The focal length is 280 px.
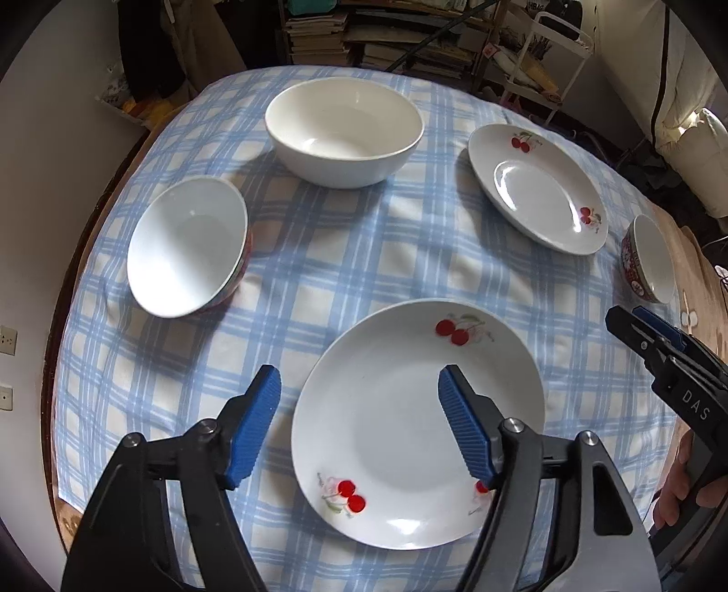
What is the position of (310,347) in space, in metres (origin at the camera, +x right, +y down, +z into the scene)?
(-0.037, 0.038, 0.205)

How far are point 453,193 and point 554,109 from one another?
753 mm

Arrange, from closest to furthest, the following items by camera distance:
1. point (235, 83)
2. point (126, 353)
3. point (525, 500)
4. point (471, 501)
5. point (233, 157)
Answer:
point (525, 500)
point (471, 501)
point (126, 353)
point (233, 157)
point (235, 83)

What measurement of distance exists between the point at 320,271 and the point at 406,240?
0.245ft

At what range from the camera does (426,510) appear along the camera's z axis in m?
0.165

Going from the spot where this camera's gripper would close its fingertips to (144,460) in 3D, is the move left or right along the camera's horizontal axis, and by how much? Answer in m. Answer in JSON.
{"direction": "left", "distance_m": 0.063}

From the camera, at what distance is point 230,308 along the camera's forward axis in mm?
203

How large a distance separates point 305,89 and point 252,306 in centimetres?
21.1

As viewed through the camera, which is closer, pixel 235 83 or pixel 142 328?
pixel 142 328

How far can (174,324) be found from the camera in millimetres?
204

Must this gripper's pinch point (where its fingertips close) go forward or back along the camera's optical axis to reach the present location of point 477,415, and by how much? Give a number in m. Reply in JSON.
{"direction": "back", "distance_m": 0.053}

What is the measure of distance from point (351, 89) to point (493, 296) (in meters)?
0.240

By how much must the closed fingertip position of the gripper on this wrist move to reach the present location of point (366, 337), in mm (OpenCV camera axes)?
(4, -8, 53)

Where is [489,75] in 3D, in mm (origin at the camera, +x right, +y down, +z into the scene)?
(521, -892, 779)

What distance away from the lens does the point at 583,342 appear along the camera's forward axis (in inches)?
8.33

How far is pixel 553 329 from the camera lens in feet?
0.698

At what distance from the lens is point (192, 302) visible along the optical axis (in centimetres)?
19.9

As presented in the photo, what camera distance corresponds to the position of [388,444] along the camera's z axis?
7.31 inches

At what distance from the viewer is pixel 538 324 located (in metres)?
0.214

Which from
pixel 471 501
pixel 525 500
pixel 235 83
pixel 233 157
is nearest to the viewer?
pixel 525 500

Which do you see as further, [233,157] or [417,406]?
[233,157]

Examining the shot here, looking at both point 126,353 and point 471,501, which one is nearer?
point 471,501

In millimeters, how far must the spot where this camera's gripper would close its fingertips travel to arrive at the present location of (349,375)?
61

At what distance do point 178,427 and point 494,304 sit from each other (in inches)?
11.17

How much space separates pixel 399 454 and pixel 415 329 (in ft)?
0.314

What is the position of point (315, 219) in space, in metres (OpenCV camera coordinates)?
(-0.037, -0.065, 0.229)

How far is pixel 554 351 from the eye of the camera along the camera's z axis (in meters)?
0.208
